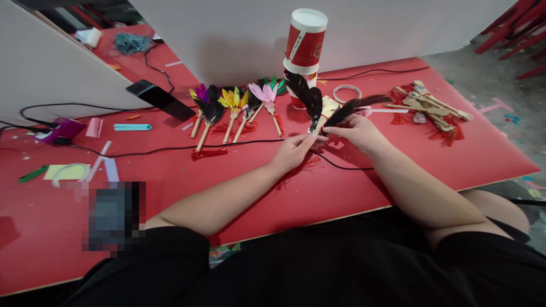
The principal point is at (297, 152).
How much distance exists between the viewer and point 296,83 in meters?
0.240

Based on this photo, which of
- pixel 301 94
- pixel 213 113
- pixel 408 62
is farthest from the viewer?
pixel 408 62

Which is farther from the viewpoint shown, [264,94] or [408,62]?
[408,62]

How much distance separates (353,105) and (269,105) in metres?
0.257

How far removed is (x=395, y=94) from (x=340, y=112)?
0.304 metres

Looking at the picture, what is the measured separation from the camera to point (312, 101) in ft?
0.826

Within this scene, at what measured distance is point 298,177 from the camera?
351mm

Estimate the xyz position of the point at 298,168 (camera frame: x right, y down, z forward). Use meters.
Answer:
(0.002, 0.055, 0.356)

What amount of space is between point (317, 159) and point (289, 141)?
0.111 m

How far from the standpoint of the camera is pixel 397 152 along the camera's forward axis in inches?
10.57

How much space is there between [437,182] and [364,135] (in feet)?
0.563

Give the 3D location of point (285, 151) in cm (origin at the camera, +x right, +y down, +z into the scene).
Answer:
(-2.4, -0.4, 28.4)

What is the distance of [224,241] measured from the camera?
1.013 ft

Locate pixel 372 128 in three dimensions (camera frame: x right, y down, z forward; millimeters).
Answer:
(151, -63, 278)

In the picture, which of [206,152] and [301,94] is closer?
[301,94]

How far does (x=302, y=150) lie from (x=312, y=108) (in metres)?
0.109

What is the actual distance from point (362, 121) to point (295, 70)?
0.613 ft

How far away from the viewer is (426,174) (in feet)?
0.851

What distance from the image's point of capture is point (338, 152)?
37.6cm

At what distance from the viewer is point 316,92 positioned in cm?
24.4

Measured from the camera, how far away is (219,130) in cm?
41.3

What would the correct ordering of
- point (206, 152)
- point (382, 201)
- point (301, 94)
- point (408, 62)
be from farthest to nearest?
point (408, 62)
point (206, 152)
point (382, 201)
point (301, 94)

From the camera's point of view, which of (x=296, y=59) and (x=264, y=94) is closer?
(x=296, y=59)
